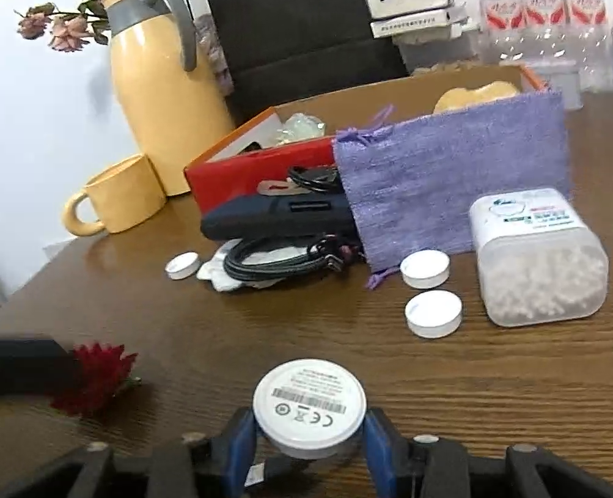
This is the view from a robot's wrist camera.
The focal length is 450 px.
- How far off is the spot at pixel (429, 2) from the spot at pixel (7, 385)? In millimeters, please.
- 548mm
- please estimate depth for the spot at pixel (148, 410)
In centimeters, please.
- 24.4cm
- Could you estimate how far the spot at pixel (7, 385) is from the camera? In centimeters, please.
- 11.4cm
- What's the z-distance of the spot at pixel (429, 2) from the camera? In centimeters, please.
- 47.4cm
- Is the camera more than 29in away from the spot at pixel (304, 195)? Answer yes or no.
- no
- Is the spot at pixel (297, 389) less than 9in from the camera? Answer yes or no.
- yes
